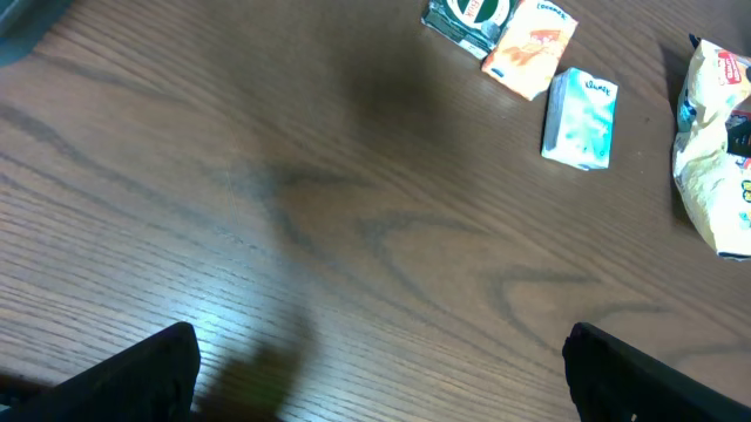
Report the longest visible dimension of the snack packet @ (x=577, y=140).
0.077 meters

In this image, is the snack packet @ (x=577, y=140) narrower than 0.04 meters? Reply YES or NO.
NO

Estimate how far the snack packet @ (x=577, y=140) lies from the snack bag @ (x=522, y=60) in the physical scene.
0.078 meters

